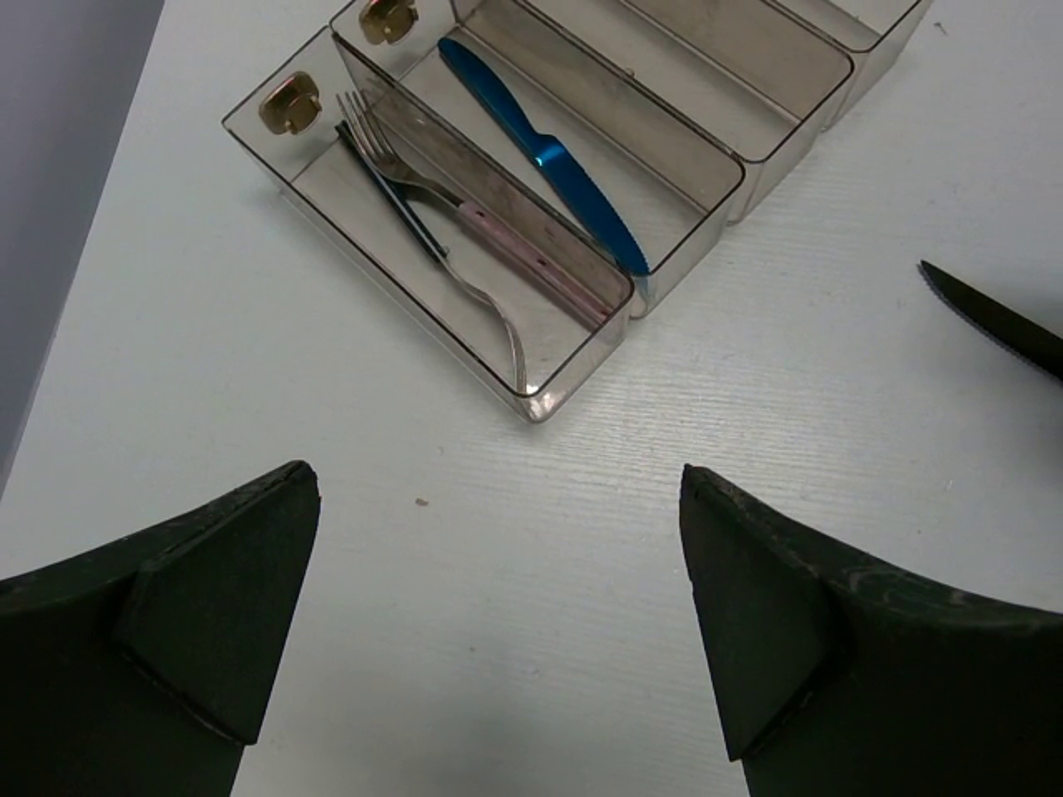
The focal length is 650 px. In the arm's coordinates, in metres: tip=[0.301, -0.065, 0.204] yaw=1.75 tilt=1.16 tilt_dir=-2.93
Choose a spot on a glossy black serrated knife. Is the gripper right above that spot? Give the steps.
Glossy black serrated knife: at (1017, 332)
Going straight down, the gripper lands at: (539, 538)
Offset right in the image ≈ 0.248 m
Offset up in the image ≈ 0.100 m
Image right, in the arm's axes = (cos(yaw), sin(yaw)) = (cos(1.75), sin(1.75)) = (-0.178, 0.984)
Image up, in the arm's axes = (-sin(yaw), cos(yaw)) = (-0.984, -0.178)
Move = offset right · image right + offset up · image up = 0.248 · (-0.178, 0.984) + 0.100 · (-0.984, -0.178) = (-0.143, 0.226) m
Target = tip + move = (0.301, -0.065) + (-0.143, 0.226) = (0.158, 0.161) m
Distance to move = √((-0.143)² + 0.226²) = 0.267 m
Lined up (within 0.02 m)? 0.267 ≥ 0.02, so no
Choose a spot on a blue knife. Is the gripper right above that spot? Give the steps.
Blue knife: at (543, 150)
Going straight down, the gripper lands at: (539, 538)
Offset right in the image ≈ 0.005 m
Offset up in the image ≈ 0.225 m
Image right, in the arm's axes = (cos(yaw), sin(yaw)) = (cos(1.75), sin(1.75)) = (-0.178, 0.984)
Image up, in the arm's axes = (-sin(yaw), cos(yaw)) = (-0.984, -0.178)
Move = offset right · image right + offset up · image up = 0.005 · (-0.178, 0.984) + 0.225 · (-0.984, -0.178) = (-0.222, -0.035) m
Target = tip + move = (0.301, -0.065) + (-0.222, -0.035) = (0.079, -0.100) m
Distance to move = √((-0.222)² + (-0.035)²) = 0.225 m
Lined up (within 0.02 m)? 0.225 ≥ 0.02, so no
